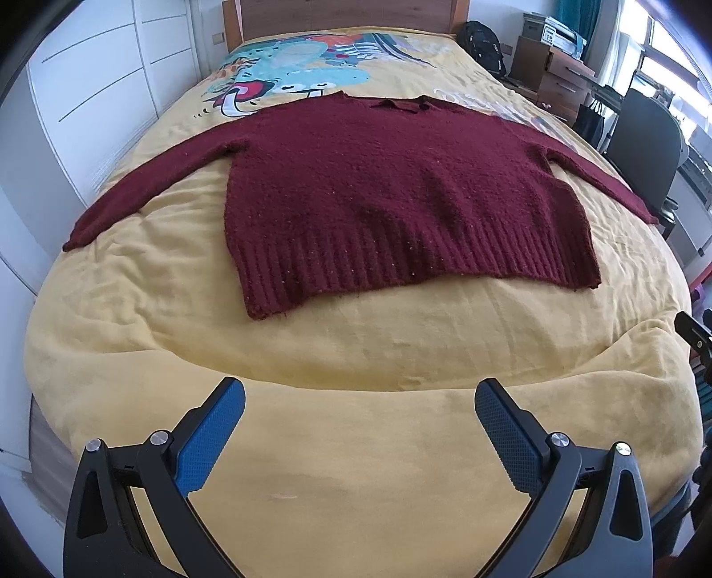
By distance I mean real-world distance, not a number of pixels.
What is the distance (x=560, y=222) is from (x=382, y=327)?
221 mm

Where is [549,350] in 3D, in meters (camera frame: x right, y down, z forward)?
(0.138, 0.036, 0.157)

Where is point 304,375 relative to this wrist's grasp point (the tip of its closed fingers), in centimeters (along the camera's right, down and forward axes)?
(-3.1, 1.1, 2.7)

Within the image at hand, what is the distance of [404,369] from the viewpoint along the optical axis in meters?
0.159

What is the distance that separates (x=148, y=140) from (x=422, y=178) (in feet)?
1.843

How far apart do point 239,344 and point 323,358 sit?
5.7 cm

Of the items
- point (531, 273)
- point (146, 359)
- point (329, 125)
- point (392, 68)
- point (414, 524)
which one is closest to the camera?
point (414, 524)

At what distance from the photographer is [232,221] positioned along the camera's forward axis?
7.64 inches

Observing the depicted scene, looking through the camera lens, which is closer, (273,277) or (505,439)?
(505,439)

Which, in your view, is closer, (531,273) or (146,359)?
(146,359)

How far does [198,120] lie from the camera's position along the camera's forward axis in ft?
1.252

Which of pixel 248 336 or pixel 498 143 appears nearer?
pixel 248 336

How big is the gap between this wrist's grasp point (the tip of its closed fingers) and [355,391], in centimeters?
2.9

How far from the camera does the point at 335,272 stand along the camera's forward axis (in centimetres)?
18.2

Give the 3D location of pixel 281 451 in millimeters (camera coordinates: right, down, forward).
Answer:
(-42, 85, 130)

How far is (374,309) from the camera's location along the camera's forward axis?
17.8 cm

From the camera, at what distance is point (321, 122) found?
11.11 inches

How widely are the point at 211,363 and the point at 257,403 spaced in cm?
4.3

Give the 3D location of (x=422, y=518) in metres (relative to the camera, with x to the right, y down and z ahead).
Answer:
(0.036, 0.119, 0.109)

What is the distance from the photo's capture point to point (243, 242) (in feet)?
0.611

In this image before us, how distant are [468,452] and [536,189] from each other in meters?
0.276

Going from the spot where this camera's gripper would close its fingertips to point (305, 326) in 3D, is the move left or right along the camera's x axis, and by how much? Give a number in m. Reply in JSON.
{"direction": "left", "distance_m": 0.032}

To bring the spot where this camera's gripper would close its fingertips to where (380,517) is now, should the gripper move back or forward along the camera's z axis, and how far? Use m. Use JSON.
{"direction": "back", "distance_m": 0.020}

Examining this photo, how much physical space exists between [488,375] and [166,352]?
217 millimetres

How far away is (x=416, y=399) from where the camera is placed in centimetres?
14.8

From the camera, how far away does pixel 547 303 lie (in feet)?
0.582

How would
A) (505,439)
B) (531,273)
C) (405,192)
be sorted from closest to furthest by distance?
1. (505,439)
2. (531,273)
3. (405,192)
